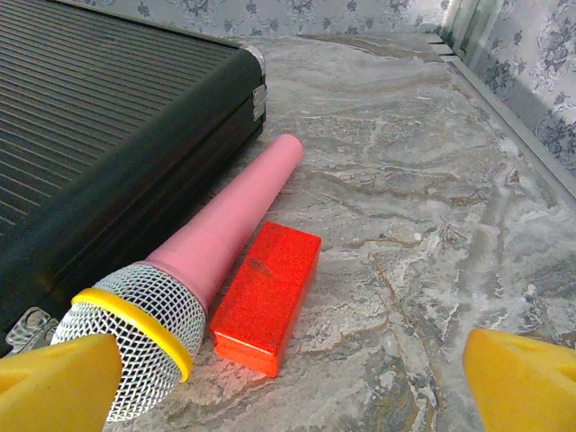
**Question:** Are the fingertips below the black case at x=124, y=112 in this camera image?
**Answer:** Yes.

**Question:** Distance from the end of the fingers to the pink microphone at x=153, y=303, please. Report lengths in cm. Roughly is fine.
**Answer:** 6 cm.

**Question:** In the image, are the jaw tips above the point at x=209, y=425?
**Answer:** Yes.

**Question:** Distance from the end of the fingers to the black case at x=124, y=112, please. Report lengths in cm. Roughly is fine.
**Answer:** 14 cm.

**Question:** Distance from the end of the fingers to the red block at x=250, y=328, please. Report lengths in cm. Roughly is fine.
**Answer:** 5 cm.

